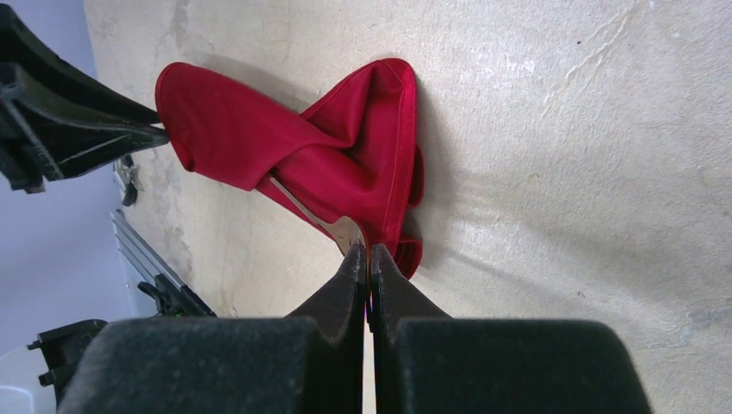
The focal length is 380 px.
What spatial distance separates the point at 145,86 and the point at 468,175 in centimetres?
39.1

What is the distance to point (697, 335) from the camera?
0.415 feet

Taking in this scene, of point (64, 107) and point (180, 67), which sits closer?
point (64, 107)

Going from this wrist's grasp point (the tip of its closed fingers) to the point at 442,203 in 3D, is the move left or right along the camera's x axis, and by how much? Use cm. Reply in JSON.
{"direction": "right", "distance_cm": 3.5}

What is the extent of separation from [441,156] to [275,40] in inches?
5.46

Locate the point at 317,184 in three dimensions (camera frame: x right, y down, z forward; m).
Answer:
(-0.032, -0.017, 0.214)

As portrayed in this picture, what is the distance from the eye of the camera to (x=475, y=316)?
0.187 m

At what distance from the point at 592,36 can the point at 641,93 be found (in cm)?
2.5

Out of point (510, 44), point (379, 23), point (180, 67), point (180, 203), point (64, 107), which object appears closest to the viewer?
point (510, 44)

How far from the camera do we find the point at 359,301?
89mm

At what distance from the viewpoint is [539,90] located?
140mm

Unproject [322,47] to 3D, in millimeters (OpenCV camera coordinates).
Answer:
(-29, -93, 211)

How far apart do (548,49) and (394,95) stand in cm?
7.1

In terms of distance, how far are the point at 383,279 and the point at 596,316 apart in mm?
99

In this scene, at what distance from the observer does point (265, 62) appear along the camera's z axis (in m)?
0.250

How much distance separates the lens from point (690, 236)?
0.396 ft

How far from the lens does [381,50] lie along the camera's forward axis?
18.4 cm

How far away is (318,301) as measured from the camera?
0.292 ft

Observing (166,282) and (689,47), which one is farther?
(166,282)

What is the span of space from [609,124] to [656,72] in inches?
0.77

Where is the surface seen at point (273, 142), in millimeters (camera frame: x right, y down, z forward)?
(-62, -44, 232)

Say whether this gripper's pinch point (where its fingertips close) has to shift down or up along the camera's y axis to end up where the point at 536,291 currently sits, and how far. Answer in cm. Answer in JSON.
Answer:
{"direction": "down", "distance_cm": 1.9}

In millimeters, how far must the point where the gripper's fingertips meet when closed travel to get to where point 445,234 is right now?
53

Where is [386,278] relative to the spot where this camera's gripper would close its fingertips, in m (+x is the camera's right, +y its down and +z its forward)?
(0.005, 0.003, -0.045)

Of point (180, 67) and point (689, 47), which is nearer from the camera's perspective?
point (689, 47)

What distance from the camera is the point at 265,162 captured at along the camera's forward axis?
0.243 m

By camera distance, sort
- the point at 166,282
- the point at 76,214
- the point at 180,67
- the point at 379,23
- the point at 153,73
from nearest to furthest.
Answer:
the point at 379,23 < the point at 180,67 < the point at 153,73 < the point at 166,282 < the point at 76,214
